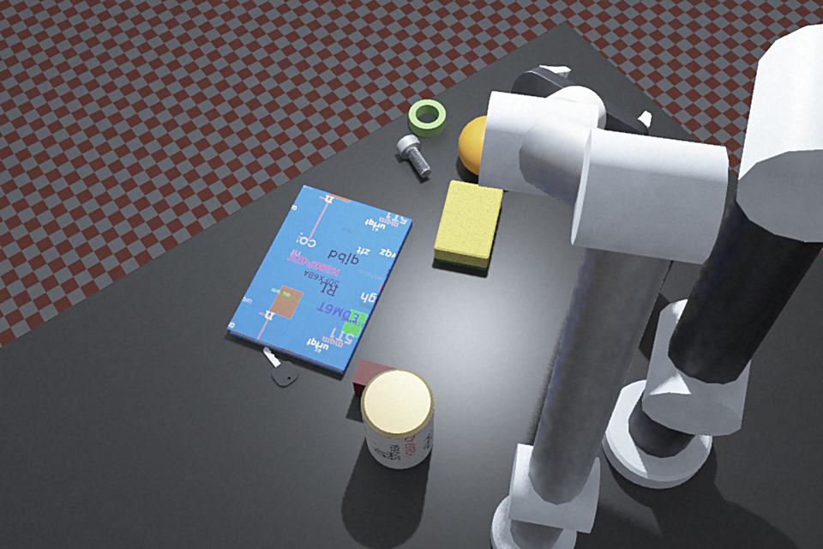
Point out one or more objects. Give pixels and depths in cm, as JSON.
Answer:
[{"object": "can", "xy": [398, 418], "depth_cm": 89.4}, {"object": "sponge", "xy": [468, 226], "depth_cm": 109.3}]

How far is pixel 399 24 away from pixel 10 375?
159.0cm

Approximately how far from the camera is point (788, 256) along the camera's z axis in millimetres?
586

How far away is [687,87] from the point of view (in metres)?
2.25

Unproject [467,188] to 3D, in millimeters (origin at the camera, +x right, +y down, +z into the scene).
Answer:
(70, -107, 1120)

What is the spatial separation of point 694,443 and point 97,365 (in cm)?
67.6

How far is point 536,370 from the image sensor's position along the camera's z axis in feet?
3.40

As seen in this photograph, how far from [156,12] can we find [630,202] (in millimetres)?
2191

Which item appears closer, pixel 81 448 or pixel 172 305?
pixel 81 448

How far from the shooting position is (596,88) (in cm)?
123.5

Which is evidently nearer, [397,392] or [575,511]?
[575,511]

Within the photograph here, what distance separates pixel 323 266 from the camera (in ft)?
3.57

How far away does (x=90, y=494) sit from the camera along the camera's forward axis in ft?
3.19

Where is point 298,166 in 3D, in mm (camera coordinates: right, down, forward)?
(-269, -256, 2146)

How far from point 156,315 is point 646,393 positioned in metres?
0.59

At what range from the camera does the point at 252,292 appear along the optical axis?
3.520ft

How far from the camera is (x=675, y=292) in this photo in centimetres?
108.1

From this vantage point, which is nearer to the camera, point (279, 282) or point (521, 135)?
point (521, 135)
